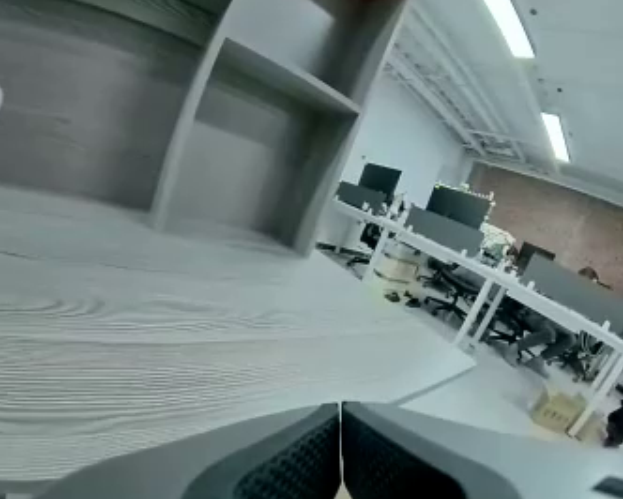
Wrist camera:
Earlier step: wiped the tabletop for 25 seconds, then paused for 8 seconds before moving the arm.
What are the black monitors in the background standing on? The black monitors are on the long row of white desks.
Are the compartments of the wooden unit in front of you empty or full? The compartments that you can see into look empty.
Hey, which is nearer the camera, the spot at pixel (477, 265) or the spot at pixel (393, 141)? the spot at pixel (477, 265)
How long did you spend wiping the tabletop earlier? I wiped the tabletop for 25 seconds.
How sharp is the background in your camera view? Rather soft and low in detail.
Quick one: depth of the shelves near (199, 70)? (in feet) ~1.0 ft
